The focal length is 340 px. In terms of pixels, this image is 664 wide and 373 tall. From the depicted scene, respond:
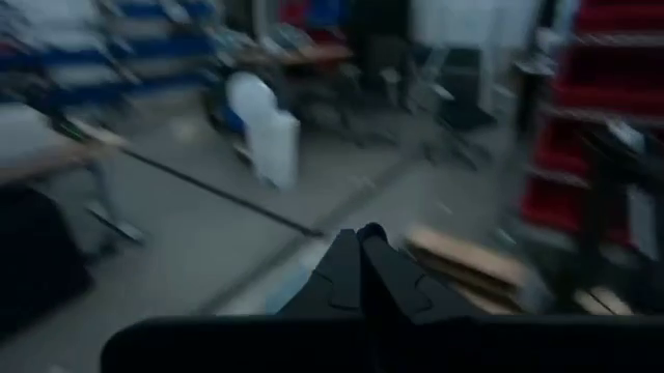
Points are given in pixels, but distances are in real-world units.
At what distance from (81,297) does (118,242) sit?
0.437 metres

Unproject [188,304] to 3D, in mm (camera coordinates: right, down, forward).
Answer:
(-703, 547, 1603)

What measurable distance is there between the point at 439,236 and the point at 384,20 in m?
3.331

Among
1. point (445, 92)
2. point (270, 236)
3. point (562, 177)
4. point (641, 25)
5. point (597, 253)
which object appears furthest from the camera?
point (445, 92)

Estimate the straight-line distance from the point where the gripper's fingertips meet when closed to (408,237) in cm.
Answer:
87.5

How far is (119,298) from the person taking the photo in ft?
5.360

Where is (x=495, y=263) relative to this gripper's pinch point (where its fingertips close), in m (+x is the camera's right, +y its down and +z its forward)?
(0.399, 0.168, 0.741)

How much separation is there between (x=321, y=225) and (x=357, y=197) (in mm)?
460

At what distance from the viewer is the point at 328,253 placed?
0.289ft

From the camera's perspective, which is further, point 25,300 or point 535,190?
point 535,190

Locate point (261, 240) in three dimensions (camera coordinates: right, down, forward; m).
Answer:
(-0.442, 0.308, 2.041)

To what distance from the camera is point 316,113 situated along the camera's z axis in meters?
3.928

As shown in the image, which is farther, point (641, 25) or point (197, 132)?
point (197, 132)

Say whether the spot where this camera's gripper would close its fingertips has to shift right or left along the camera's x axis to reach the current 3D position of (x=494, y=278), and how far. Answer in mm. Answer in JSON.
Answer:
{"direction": "right", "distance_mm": 375}

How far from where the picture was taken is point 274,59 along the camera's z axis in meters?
3.150

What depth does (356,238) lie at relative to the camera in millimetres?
98

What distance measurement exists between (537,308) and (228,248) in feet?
5.435

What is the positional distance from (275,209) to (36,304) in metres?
1.319

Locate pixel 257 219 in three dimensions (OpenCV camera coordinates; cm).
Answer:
(-51.7, 19.4, 226.3)

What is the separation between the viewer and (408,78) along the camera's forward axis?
3.585 metres

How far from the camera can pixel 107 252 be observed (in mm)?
1943

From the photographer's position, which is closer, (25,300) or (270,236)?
(25,300)

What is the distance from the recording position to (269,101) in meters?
2.294

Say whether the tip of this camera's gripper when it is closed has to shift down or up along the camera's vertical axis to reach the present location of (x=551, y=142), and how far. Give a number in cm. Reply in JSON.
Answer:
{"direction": "up", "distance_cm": 27.7}

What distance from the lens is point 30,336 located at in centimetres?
144.9

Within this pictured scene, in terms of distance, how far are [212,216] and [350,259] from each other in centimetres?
237.2

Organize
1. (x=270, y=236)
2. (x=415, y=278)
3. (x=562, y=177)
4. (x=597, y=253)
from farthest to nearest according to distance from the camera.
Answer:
(x=270, y=236) > (x=562, y=177) > (x=597, y=253) > (x=415, y=278)
